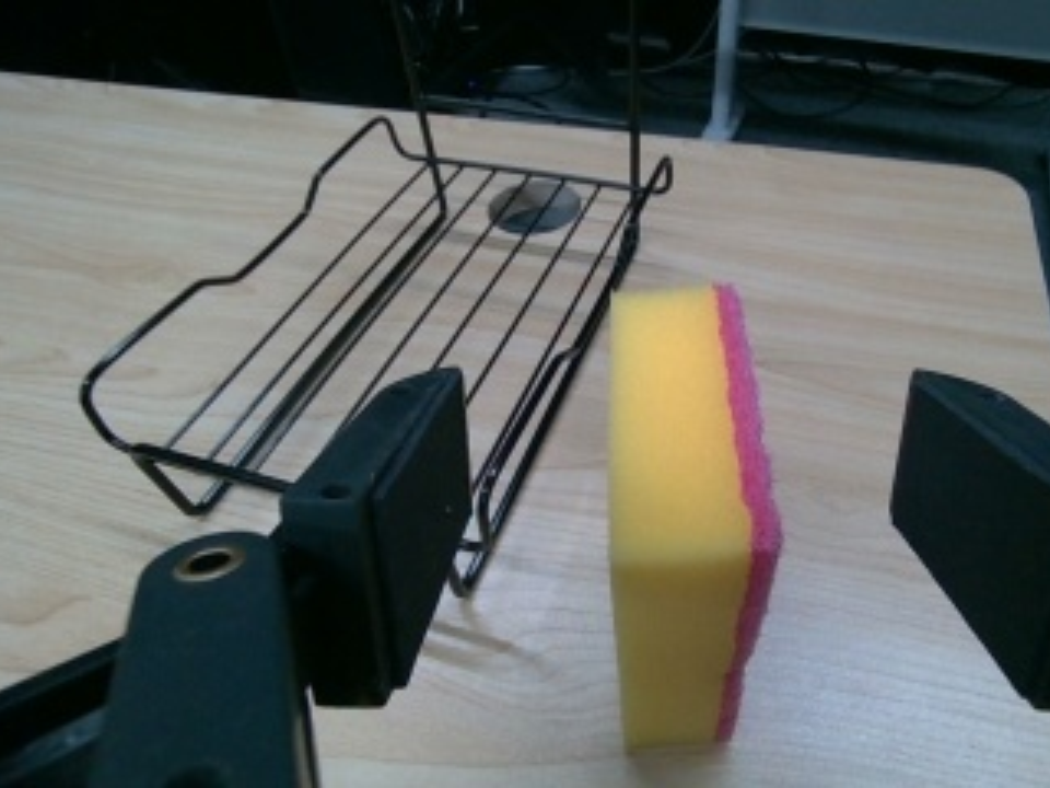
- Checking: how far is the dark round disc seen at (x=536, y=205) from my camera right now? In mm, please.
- 379 mm.
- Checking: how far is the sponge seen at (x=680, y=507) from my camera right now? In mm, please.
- 123 mm.
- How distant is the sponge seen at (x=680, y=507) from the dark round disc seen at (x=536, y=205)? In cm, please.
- 28.8 cm.
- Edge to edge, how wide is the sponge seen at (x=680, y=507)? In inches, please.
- 1.1 in.
